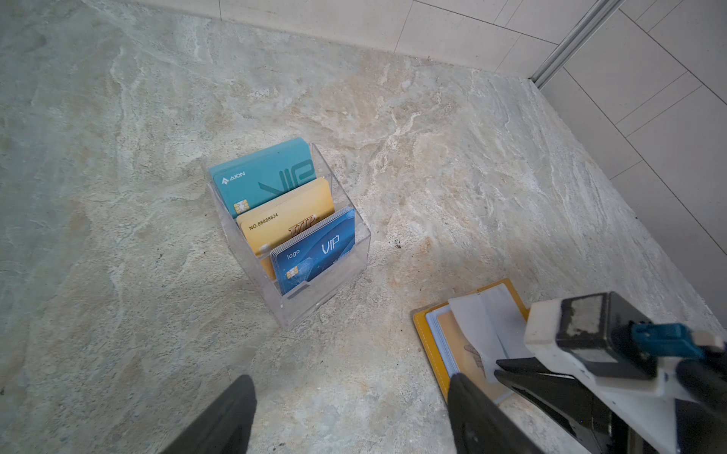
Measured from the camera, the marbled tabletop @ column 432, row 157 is 405 mm away.
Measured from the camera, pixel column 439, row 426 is 232 mm away.
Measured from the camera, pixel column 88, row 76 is 279 mm away.
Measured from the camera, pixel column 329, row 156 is 337 mm away.
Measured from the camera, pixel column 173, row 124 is 285 mm away.
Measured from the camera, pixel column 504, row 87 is 613 mm away.
